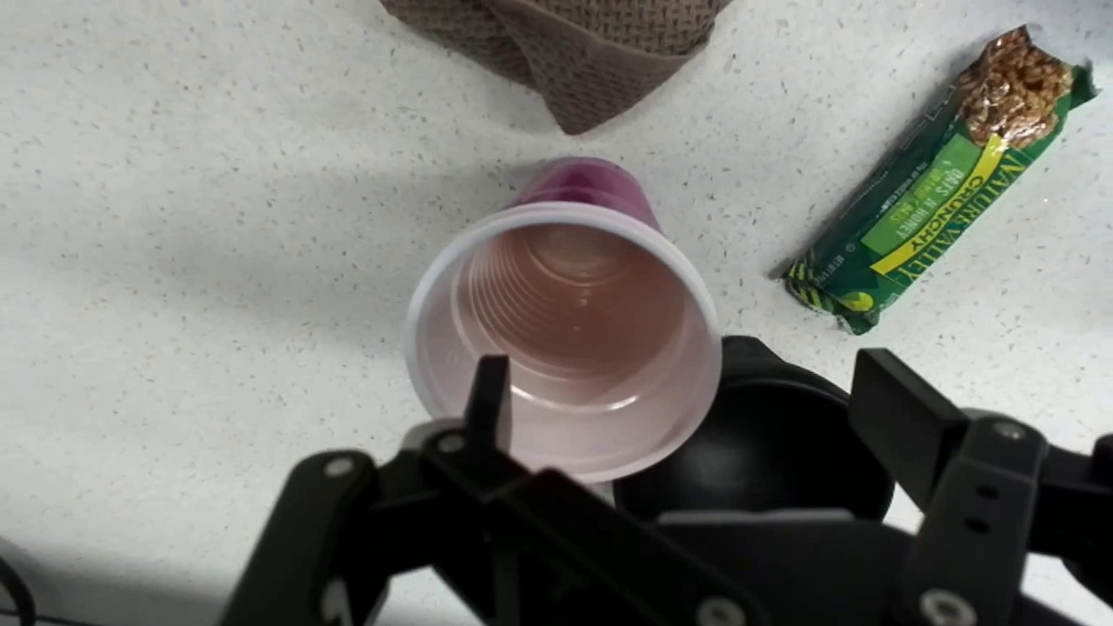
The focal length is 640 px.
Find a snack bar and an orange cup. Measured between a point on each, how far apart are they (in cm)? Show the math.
Snack bar: at (939, 186), depth: about 25.2 cm
Orange cup: at (574, 330), depth: about 23.9 cm
Difference across the image: about 15.5 cm
Depth difference = 25.2 - 23.9 = 1.3 cm
Straight-line distance = sqrt(difference across the image^2 + depth difference^2) = sqrt(15.5^2 + 1.3^2) = 15.6 cm
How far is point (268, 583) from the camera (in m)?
0.084
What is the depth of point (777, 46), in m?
0.258
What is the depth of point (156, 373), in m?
0.369
